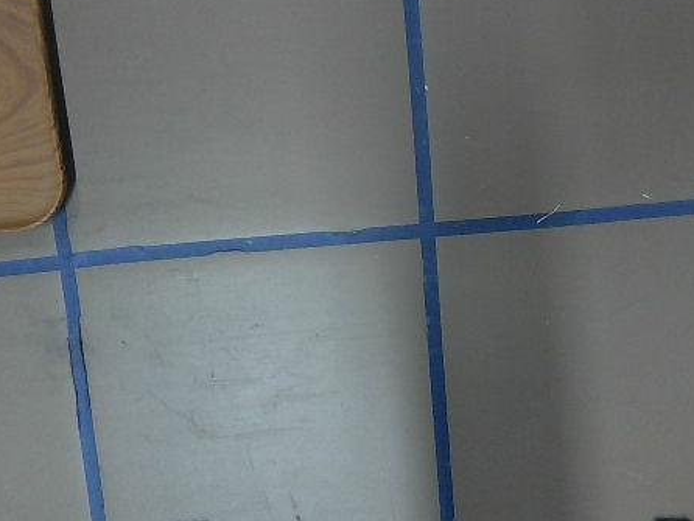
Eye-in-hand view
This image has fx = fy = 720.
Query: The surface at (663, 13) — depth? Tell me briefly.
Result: The camera is separated from the surface at (663, 13) by 45.8 cm.
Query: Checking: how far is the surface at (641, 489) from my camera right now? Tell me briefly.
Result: In camera coordinates, the surface at (641, 489) has a depth of 48.8 cm.
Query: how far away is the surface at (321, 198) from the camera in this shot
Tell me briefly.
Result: From the viewpoint of this photo, the surface at (321, 198) is 47.7 cm away.
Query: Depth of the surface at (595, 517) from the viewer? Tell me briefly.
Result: Relative to the camera, the surface at (595, 517) sits at a depth of 49.1 cm.
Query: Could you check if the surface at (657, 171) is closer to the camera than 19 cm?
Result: no
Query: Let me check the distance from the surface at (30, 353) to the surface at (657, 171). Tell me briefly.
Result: The distance of the surface at (30, 353) from the surface at (657, 171) is about 43.6 cm.
